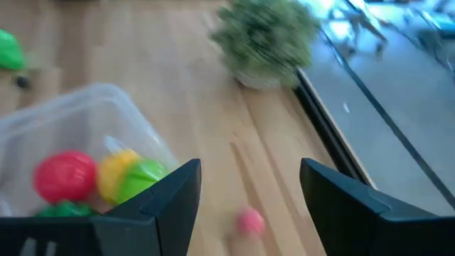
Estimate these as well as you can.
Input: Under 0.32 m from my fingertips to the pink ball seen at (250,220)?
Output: Yes
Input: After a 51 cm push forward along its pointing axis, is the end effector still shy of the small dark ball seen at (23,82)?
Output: No
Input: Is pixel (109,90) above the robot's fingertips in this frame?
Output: Yes
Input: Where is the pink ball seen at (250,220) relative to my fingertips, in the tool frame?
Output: Right 0.010 m, then down 0.122 m, then forward 0.100 m
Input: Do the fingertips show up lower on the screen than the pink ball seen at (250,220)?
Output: No
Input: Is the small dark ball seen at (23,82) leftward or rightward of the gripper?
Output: Left
